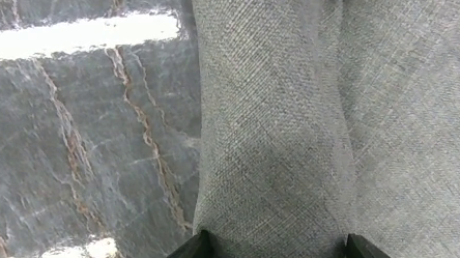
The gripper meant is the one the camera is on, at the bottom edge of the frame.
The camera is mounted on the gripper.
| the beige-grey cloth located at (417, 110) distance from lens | 174 millimeters |
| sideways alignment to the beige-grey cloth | right by 60 millimeters |
